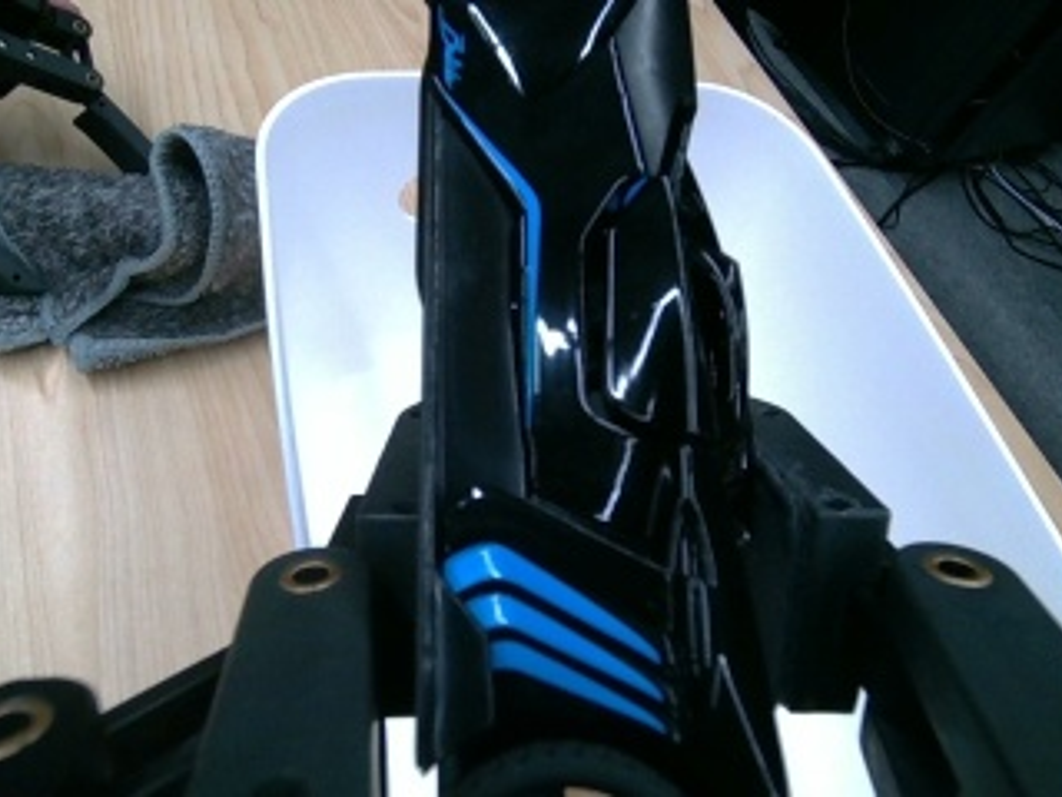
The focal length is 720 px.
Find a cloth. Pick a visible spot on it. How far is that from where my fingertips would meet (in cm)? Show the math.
Where the fingertips would meet: pixel (583, 453), depth ≈ 11.2 cm
Cloth: pixel (137, 240), depth ≈ 28.1 cm
Forward = object depth - fingertip depth = 28.1 - 11.2 = 16.9 cm
Right of the fingertips ≈ -16.1 cm
Down from the fingertips ≈ -7.1 cm
Straight-line distance = sqrt(forward^2 + right^2 + down^2) = sqrt(16.9^2 + (-16.1)^2 + (-7.1)^2) = 24.4 cm
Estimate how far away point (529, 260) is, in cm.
7.7
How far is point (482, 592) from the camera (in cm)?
6.8
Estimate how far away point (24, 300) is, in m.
0.295
